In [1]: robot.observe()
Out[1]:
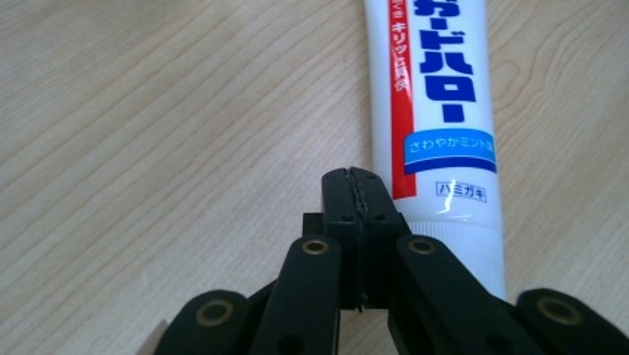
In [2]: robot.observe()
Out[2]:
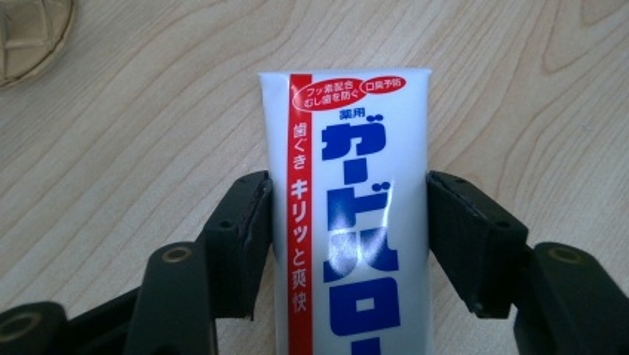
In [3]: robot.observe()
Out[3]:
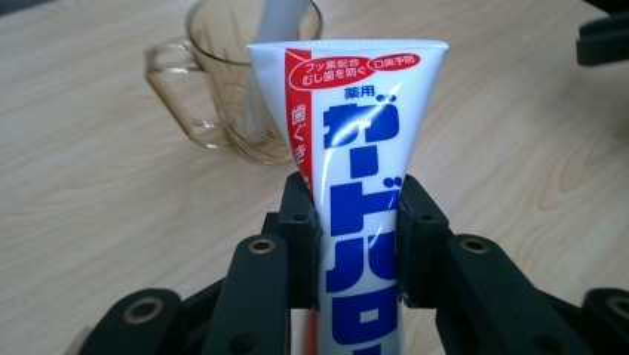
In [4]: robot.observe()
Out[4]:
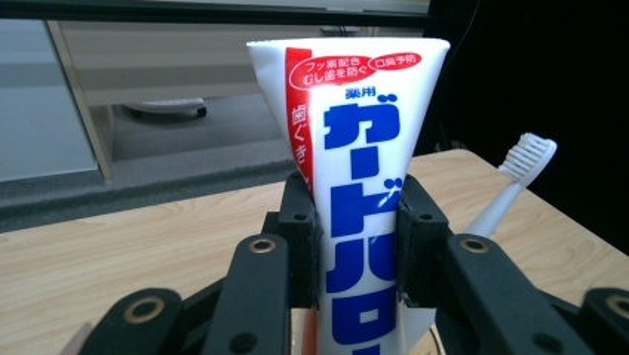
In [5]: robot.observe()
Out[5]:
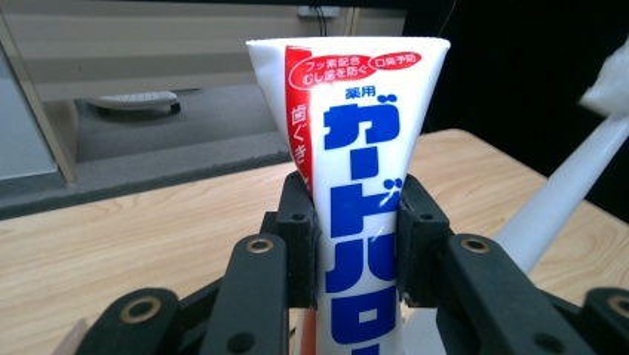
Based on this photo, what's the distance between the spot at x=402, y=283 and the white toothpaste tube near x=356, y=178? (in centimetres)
3.0
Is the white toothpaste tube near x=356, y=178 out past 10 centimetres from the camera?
Nope
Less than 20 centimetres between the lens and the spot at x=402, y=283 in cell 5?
Yep
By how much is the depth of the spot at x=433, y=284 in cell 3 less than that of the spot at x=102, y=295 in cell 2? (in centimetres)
3.1
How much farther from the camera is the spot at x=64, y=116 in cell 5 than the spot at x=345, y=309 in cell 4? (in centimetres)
115.7
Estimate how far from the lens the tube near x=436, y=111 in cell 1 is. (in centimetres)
10.9
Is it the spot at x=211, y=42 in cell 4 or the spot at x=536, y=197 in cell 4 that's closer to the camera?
spot at x=536, y=197 in cell 4
